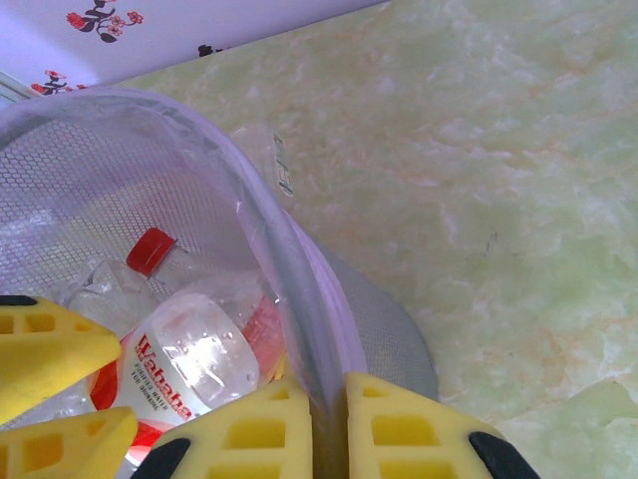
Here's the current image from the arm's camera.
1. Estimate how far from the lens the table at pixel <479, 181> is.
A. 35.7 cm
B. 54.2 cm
A
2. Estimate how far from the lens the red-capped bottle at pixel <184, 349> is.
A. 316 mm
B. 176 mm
B
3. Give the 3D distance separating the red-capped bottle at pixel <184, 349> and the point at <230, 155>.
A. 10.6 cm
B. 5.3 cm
A
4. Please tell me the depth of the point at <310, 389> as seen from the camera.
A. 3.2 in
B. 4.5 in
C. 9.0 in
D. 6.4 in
A
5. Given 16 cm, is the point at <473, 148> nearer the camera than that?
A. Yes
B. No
B
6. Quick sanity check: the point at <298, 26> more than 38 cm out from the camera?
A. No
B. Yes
B
